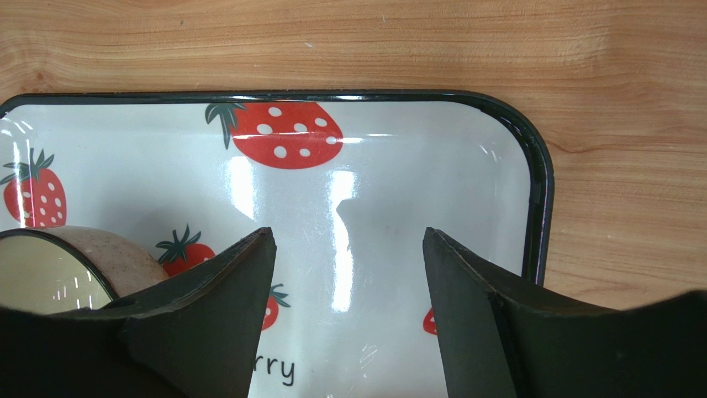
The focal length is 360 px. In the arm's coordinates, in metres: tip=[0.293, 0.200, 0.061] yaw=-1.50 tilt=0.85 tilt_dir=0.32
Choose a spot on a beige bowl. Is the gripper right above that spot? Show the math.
Beige bowl: at (49, 265)
Going straight down, the gripper lands at: (370, 224)
Offset right in the image ≈ -0.180 m
Offset up in the image ≈ -0.023 m
Image right, in the arm's axes = (cos(yaw), sin(yaw)) = (cos(-1.50), sin(-1.50)) = (0.071, -0.997)
Image up, in the arm's axes = (-sin(yaw), cos(yaw)) = (0.997, 0.071)
Move = offset right · image right + offset up · image up = -0.180 · (0.071, -0.997) + (-0.023) · (0.997, 0.071) = (-0.036, 0.178) m
Target = tip + move = (0.293, 0.200) + (-0.036, 0.178) = (0.257, 0.378) m
Length of the move = √((-0.036)² + 0.178²) = 0.182 m
Lined up (within 0.02 m)? 0.182 ≥ 0.02, so no
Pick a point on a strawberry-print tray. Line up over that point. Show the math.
Strawberry-print tray: at (498, 149)
Going straight down, the gripper lands at: (370, 224)
Offset right in the image ≈ 0.062 m
Offset up in the image ≈ 0.037 m
Image right, in the arm's axes = (cos(yaw), sin(yaw)) = (cos(-1.50), sin(-1.50)) = (0.071, -0.997)
Image up, in the arm's axes = (-sin(yaw), cos(yaw)) = (0.997, 0.071)
Move = offset right · image right + offset up · image up = 0.062 · (0.071, -0.997) + 0.037 · (0.997, 0.071) = (0.041, -0.059) m
Target = tip + move = (0.293, 0.200) + (0.041, -0.059) = (0.334, 0.141) m
Length of the move = √(0.041² + (-0.059)²) = 0.072 m
Lined up to begin with (within 0.02 m)? 0.072 ≥ 0.02, so no
